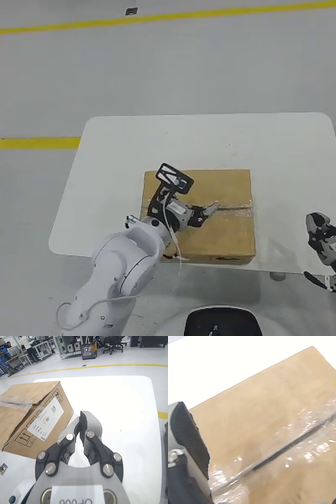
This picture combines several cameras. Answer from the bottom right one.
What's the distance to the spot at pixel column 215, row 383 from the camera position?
about 0.458 metres

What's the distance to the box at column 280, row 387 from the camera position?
about 0.247 metres

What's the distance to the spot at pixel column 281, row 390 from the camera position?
about 0.245 metres

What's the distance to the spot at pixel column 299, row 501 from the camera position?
about 0.191 metres

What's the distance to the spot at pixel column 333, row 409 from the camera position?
about 0.222 metres

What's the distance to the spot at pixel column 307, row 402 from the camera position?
about 0.233 metres

